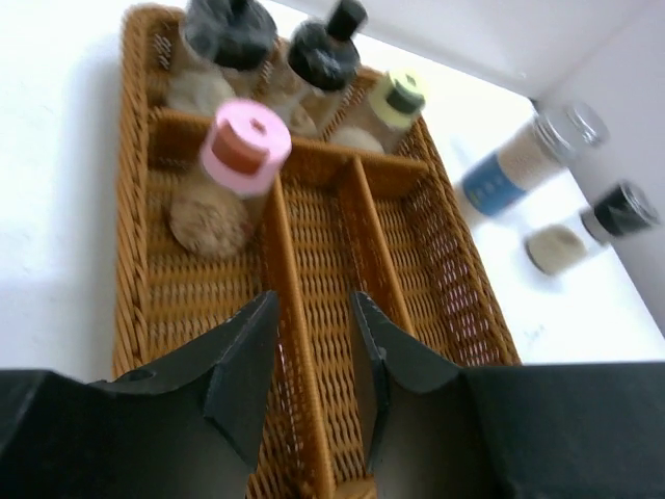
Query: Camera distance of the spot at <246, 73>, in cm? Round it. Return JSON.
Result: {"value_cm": 30}
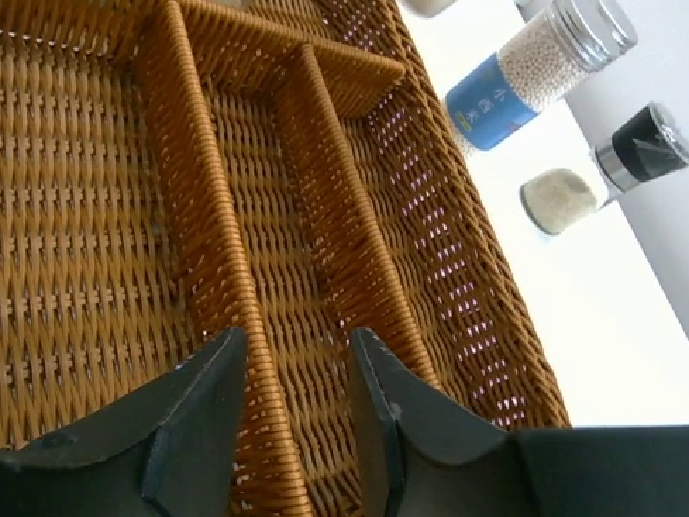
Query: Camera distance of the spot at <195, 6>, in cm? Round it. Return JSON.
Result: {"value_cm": 27}
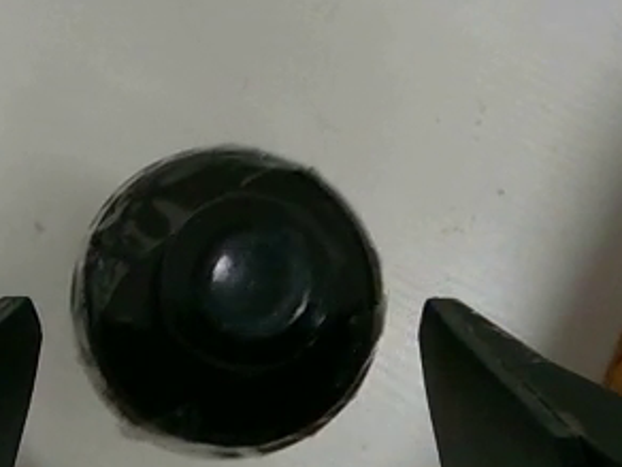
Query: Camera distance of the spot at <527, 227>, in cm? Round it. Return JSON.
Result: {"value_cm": 27}
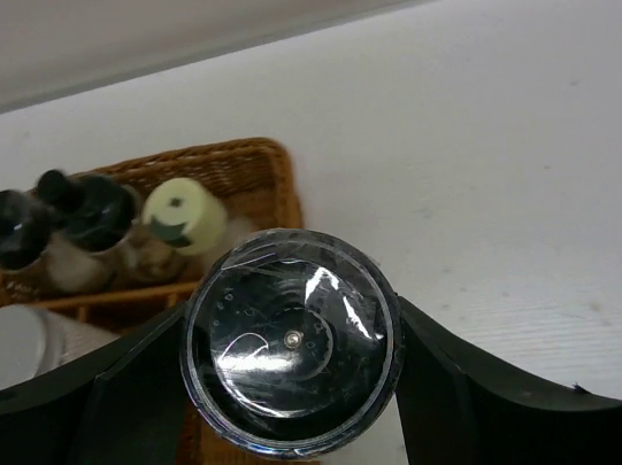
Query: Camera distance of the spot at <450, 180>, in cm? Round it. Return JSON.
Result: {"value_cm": 40}
